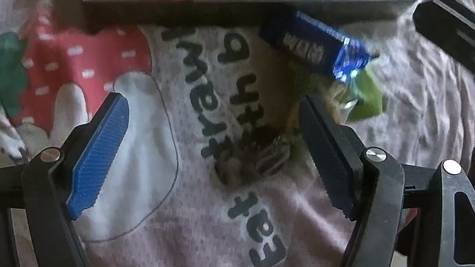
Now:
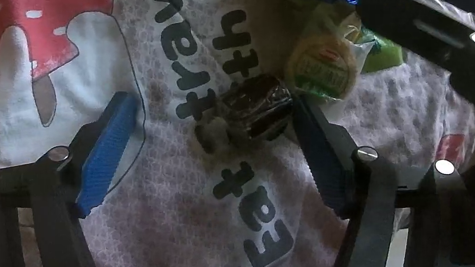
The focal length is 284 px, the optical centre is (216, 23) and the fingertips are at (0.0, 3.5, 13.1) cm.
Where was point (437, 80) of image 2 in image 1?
[410, 127]
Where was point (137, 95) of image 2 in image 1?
[170, 139]
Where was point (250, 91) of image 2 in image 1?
[258, 140]
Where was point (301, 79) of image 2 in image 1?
[297, 131]
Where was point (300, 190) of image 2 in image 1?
[292, 214]
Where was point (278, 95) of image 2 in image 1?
[279, 143]
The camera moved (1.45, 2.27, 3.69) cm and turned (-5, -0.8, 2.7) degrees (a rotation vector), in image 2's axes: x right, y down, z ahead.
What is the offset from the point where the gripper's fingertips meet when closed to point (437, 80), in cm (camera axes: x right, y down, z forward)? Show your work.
In image 1: (410, 127)
Lens distortion: significant, but it mostly cancels in the depth
Corrected for the turn = (410, 127) rotated by (5, 0.8, -2.7) degrees = (415, 91)
Shift in x = 415 - 437 = -22 px
Pixels from centre = 415 - 216 = 199 px
Depth = (focal length * move right - pixels from centre * move ahead) / shift = (284 * 1.45 - 199 * 3.69) / (-22) = (411.8 - 734.31) / (-22) = -322.51 / (-22) = 14.7 cm
Right of the camera: about 15.1 cm
Down from the camera: about 3.9 cm
From the fingertips = (right, down, depth) - fingertips = (15.1, 3.9, 14.7) - (0.0, 3.5, 13.1) = (15.1, 0.4, 1.6) cm
Is that point where the fingertips would close? no
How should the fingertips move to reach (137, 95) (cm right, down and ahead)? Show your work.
In image 1: (170, 139)
Lens distortion: small
Corrected for the turn = (170, 139) rotated by (5, 0.8, -2.7) degrees = (180, 113)
Shift in x = 180 - 137 = 43 px
Pixels from centre = 180 - 216 = -36 px
Depth = (focal length * move right - pixels from centre * move ahead) / shift = (284 * 1.45 - (-36) * 3.69) / 43 = (411.8 - (-132.84)) / 43 = 544.64 / 43 = 12.7 cm
Right of the camera: about -3.7 cm
Down from the camera: about 3.4 cm
From the fingertips = (right, down, depth) - fingertips = (-3.7, 3.4, 12.7) - (0.0, 3.5, 13.1) = (-3.7, -0.1, -0.4) cm
Is that point where the fingertips would close? maybe
